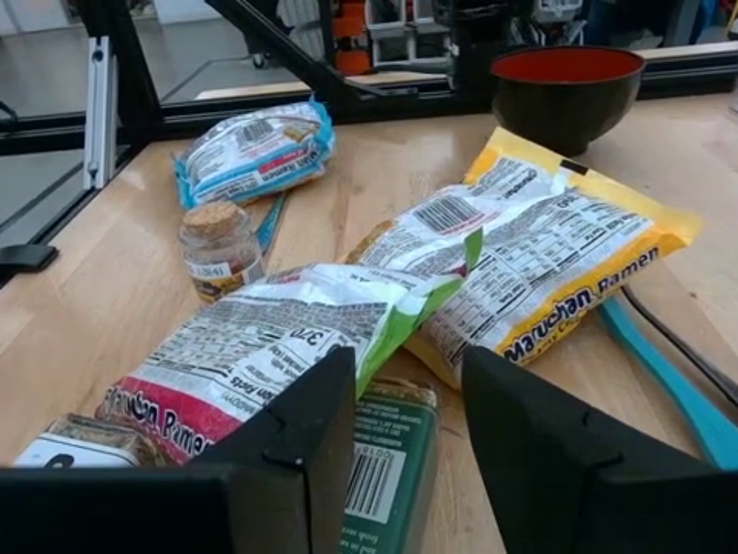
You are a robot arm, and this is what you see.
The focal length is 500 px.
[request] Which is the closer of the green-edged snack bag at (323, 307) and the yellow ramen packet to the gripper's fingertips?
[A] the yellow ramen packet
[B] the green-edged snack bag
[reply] B
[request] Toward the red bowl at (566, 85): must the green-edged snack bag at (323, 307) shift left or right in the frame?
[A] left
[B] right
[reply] B
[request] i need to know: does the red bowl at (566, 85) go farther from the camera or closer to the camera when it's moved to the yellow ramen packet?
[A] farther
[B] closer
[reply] B
